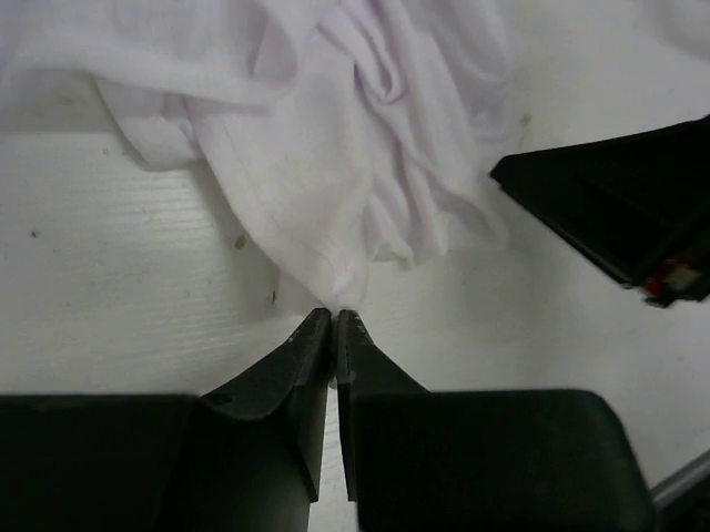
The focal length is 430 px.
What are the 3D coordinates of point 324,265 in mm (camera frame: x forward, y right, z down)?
(166, -9, -3)

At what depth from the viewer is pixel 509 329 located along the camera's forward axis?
0.257 m

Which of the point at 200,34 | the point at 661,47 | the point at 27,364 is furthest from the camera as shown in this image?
the point at 661,47

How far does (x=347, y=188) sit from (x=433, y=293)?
0.262 ft

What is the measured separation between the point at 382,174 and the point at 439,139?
0.034 metres

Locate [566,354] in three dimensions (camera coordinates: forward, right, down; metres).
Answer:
(0.282, 0.144, 0.054)

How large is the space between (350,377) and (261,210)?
0.330 feet

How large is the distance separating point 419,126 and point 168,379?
0.514 ft

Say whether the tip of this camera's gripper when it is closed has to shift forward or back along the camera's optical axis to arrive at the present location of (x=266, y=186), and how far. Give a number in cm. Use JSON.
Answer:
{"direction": "forward", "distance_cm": 2.2}

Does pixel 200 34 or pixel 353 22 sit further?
pixel 353 22

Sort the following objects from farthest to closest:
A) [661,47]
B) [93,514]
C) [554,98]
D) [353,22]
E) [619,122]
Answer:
1. [661,47]
2. [619,122]
3. [554,98]
4. [353,22]
5. [93,514]

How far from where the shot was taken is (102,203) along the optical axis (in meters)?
0.156

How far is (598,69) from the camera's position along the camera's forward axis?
0.317 metres

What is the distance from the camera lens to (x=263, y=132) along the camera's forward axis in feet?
0.568

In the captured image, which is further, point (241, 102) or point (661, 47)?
point (661, 47)

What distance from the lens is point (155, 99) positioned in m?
0.157

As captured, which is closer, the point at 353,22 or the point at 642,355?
the point at 353,22

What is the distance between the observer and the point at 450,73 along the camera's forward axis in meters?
0.215

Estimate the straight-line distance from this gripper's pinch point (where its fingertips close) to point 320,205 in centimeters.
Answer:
5.2

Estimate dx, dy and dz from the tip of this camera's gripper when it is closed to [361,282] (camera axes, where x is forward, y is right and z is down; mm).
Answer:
(29, 11, -13)

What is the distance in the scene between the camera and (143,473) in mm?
30

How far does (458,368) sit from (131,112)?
195 mm

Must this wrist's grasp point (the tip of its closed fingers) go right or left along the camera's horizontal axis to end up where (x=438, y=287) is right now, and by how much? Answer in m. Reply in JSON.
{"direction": "right", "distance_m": 0.054}

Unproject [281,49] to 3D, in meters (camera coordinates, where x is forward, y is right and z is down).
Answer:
(0.168, -0.026, -0.087)

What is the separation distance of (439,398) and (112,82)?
167 mm

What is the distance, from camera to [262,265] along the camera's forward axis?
0.183 m

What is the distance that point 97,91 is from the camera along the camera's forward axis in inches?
6.16
